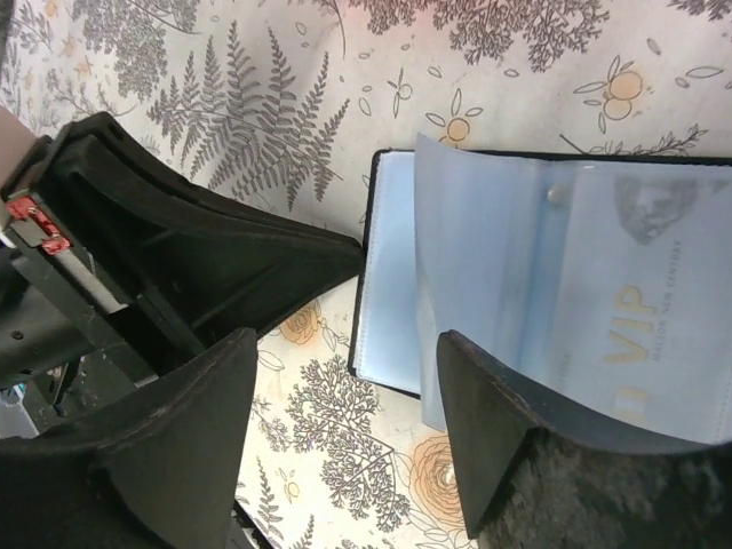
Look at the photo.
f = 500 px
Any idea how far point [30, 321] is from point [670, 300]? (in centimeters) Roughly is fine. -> about 22 cm
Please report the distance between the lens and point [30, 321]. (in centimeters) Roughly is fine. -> about 17 cm
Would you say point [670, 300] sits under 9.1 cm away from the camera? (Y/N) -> N
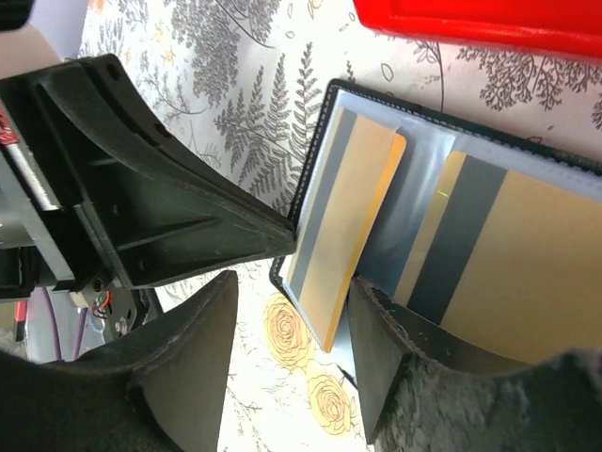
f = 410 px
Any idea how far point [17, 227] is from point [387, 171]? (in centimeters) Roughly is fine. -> about 16 cm
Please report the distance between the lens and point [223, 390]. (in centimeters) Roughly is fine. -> about 12 cm
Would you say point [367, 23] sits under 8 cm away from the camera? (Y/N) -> N
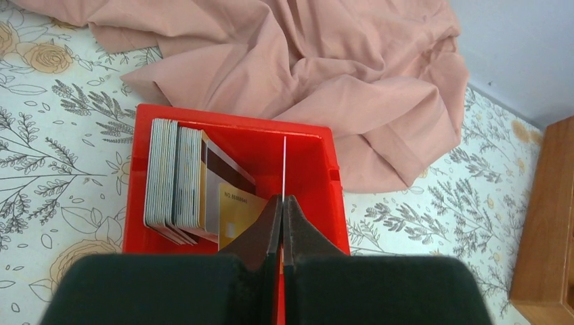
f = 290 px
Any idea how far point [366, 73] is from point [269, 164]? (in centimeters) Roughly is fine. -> about 10 cm
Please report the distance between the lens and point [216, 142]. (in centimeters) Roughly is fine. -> about 18 cm
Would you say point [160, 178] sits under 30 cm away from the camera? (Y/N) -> Y
